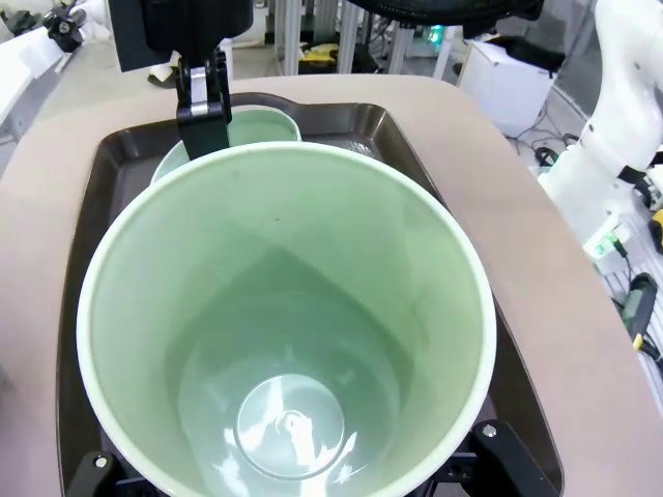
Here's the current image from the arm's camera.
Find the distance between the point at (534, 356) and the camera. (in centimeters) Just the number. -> 25
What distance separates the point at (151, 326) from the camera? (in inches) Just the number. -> 4
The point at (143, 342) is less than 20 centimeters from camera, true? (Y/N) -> Y.
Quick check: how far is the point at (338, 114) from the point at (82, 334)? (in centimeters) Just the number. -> 33
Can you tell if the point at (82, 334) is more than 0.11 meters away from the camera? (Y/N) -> N.
